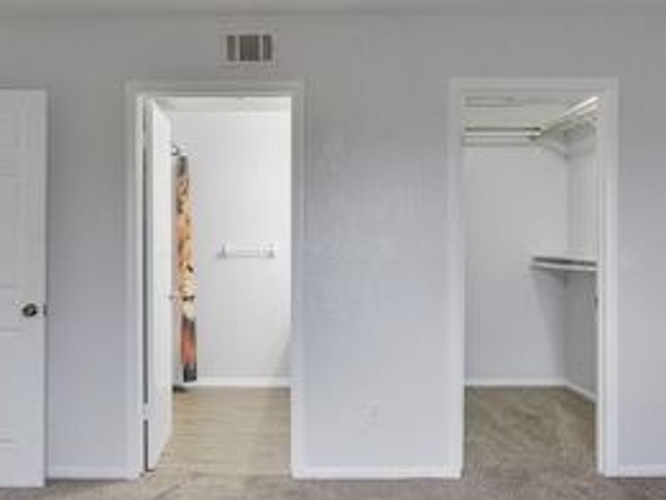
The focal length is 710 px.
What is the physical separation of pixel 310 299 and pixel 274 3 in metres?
1.56

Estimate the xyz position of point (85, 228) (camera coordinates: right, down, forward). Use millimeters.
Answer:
(-1346, -119, 3745)

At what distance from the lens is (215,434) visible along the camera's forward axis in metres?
4.65

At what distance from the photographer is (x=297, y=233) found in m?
3.81

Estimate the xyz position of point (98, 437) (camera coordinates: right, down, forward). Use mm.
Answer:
(-1274, 1009, 3735)

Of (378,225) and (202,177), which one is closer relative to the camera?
(378,225)

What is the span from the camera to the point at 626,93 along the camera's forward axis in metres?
3.88

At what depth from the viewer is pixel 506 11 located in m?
3.81

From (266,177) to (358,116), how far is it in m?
2.59

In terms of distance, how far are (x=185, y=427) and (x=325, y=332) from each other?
1647 millimetres

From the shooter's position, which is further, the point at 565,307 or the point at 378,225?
the point at 565,307

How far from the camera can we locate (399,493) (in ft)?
11.8

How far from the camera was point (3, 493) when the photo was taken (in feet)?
11.4

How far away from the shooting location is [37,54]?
375 centimetres

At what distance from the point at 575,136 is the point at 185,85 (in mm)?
3787

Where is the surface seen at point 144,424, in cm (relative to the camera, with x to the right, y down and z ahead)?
(-105, 96, 383)

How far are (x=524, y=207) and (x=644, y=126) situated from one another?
255 centimetres

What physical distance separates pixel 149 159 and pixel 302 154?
88 centimetres

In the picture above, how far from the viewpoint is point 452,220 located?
3824 mm

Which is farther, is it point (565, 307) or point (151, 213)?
point (565, 307)

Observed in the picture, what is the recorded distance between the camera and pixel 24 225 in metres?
3.57
